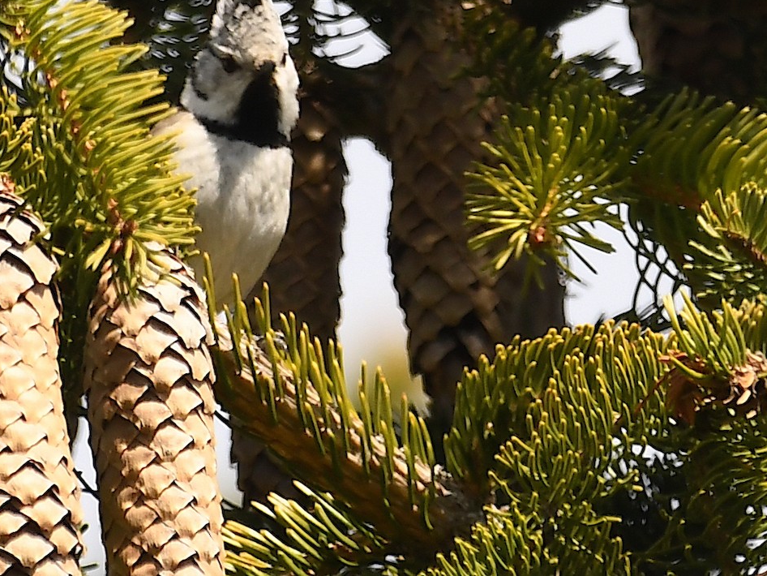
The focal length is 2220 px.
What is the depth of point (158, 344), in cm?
43.7
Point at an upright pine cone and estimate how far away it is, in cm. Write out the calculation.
Location: (303, 264)
Endpoints: (262, 501), (318, 75)
Apparent size = √((318 − 262)² + (501 − 75)²) = 430 px
Physical size ≈ 11.6 cm
Distance from the camera = focal length × physical size ÷ apparent size = 2220 × 11.6 ÷ 430 = 59.9 cm
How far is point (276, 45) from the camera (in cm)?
58.7
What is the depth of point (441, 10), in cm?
53.9
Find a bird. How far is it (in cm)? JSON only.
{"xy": [237, 139], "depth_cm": 62.7}
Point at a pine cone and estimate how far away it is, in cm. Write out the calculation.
Location: (437, 214)
Endpoints: (420, 19), (446, 419)
Apparent size = √((446 − 420)² + (419 − 19)²) = 401 px
Physical size ≈ 9.8 cm
Distance from the camera = focal length × physical size ÷ apparent size = 2220 × 9.8 ÷ 401 = 54.3 cm
